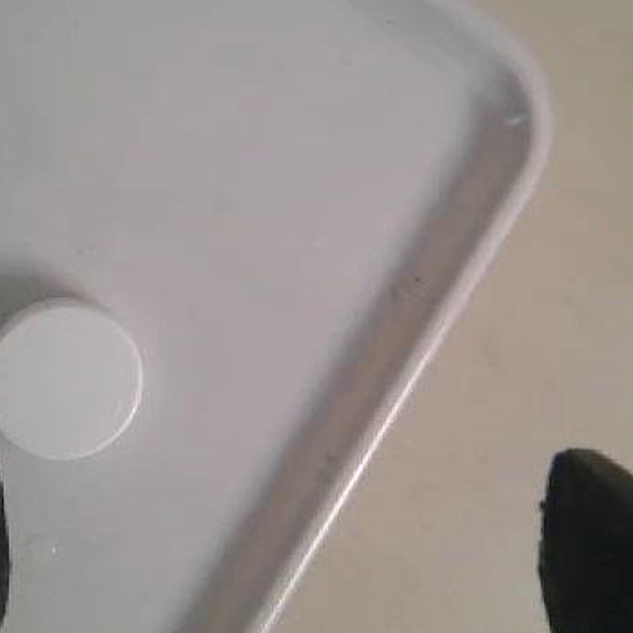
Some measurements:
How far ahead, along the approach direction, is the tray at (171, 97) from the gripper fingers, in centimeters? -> 14.1 centimeters.
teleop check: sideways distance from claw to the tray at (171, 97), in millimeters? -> 26 millimeters to the left.
